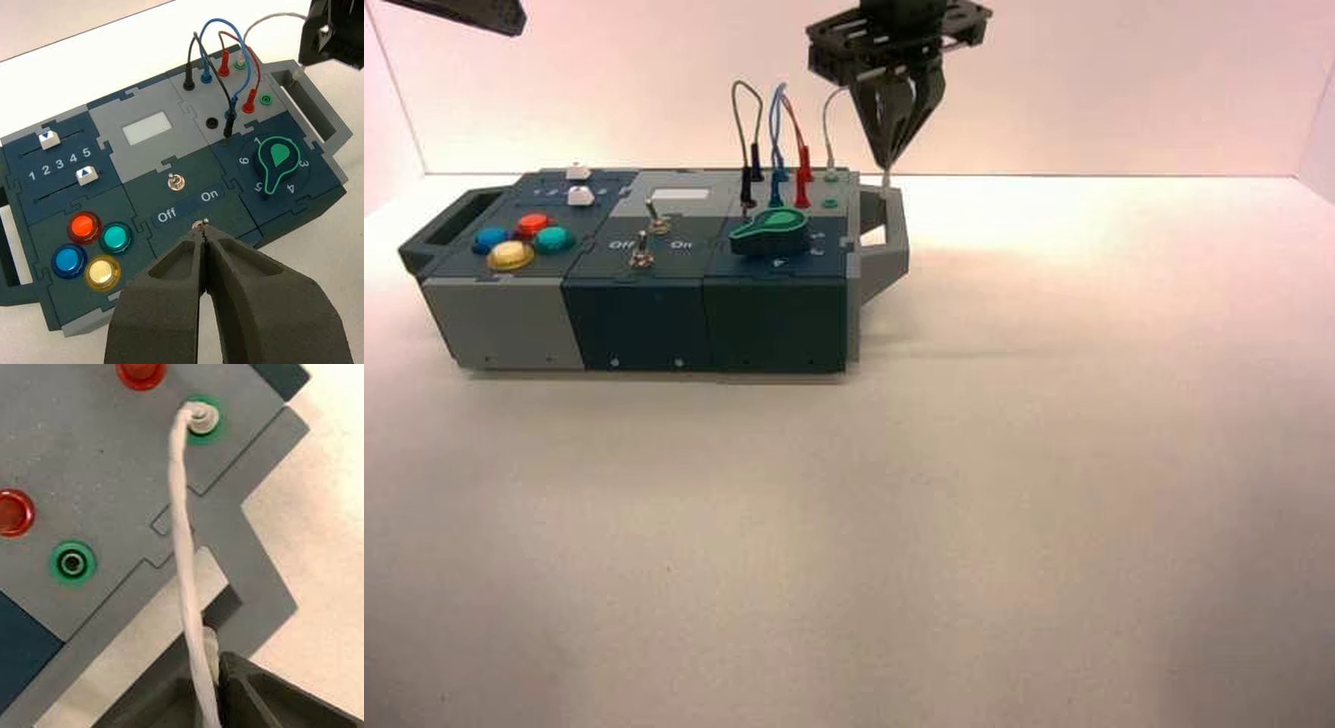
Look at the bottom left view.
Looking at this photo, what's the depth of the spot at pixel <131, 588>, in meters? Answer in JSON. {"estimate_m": 0.171}
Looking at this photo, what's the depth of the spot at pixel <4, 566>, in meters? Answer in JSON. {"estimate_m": 0.168}
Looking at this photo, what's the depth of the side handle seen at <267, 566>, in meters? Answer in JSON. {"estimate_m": 0.173}
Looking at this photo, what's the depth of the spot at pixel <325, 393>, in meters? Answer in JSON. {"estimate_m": 0.250}
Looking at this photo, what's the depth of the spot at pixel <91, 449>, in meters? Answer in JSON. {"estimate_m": 0.163}
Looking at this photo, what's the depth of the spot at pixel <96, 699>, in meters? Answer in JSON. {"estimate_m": 0.270}
